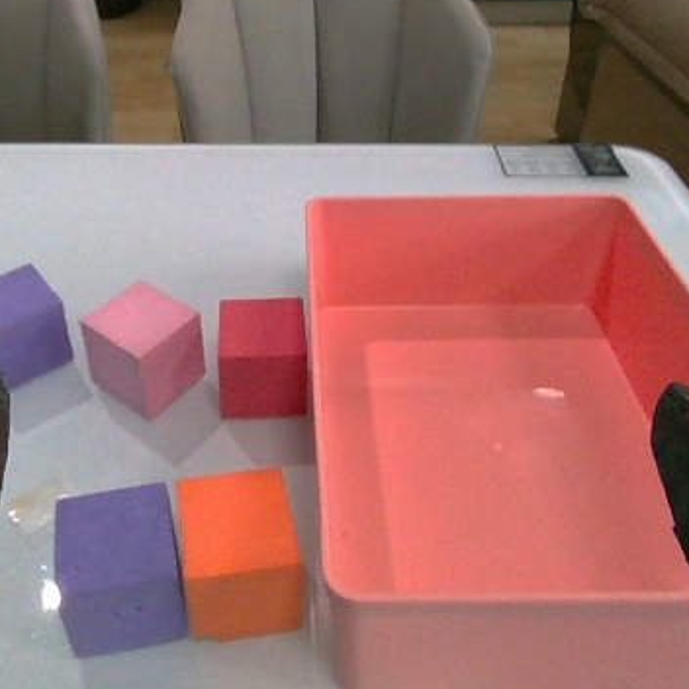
the blue block at 116,554 left-right relation to gripper:
left
forward TCP travel left to the blue block at 116,554:
18.3 cm
vertical aim offset for the blue block at 116,554, gripper frame:
27.1 cm down
